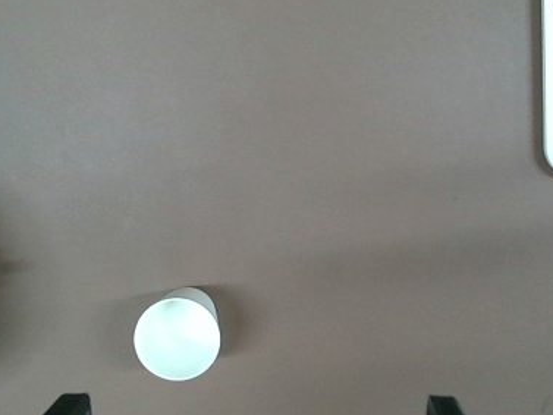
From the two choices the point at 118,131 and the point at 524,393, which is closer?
the point at 118,131

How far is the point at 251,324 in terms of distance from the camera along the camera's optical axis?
1.965 feet

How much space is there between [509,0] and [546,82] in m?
0.09

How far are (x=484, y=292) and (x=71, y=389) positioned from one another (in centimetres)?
45.1

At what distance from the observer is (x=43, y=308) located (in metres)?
0.59

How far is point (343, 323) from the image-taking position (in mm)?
602

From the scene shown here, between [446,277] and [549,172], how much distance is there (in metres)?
0.16

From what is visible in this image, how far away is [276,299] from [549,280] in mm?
297

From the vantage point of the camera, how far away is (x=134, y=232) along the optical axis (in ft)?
1.92

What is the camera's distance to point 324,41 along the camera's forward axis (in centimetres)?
57.2

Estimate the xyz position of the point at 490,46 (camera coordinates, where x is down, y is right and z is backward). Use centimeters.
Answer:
(-16.6, 22.1, -57.8)

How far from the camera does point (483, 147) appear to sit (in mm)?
588

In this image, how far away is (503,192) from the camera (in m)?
0.59

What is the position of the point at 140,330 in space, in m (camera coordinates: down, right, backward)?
(0.110, -0.121, -0.510)

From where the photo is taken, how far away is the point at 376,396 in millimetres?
611

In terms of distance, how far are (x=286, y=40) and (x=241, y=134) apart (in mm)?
104

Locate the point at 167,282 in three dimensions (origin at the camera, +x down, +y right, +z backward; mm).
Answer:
(78, -112, -591)

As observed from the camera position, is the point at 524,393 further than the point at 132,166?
Yes

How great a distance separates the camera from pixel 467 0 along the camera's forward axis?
0.57m

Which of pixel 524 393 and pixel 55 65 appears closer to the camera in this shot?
pixel 55 65

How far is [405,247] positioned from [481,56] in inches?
8.35
